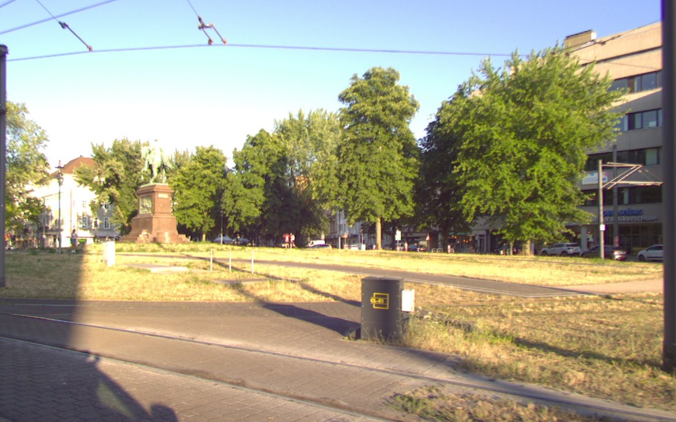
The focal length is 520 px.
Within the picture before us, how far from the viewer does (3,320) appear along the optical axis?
29.4 feet

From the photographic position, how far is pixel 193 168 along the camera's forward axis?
229 ft

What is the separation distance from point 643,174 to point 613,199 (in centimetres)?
898

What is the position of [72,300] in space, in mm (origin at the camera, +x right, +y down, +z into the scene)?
(-6675, 2185, 12155)

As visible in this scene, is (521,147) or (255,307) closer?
(255,307)

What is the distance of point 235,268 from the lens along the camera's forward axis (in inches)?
893

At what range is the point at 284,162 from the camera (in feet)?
217

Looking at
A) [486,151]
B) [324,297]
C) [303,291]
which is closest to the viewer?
[324,297]

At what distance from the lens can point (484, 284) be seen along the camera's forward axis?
16.3m

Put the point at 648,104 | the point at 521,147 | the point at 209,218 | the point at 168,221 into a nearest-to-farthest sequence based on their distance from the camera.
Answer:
1. the point at 521,147
2. the point at 168,221
3. the point at 648,104
4. the point at 209,218

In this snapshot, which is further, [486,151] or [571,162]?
[486,151]

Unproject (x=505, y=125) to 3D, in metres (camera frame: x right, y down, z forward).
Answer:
(11.85, -5.94, 39.12)

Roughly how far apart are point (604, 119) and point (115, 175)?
63.3 metres

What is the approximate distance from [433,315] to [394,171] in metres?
38.5

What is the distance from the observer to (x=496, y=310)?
11473mm

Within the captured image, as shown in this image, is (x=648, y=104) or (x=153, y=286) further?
(x=648, y=104)

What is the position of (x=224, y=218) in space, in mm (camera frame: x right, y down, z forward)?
(-15381, 1038, 68831)

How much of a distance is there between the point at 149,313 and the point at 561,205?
38746 millimetres

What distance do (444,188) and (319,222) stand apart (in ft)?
89.0

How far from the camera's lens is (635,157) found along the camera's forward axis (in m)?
60.7

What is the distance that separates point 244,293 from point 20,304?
5549mm

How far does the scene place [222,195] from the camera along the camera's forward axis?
2834 inches

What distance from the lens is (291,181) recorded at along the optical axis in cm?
7125
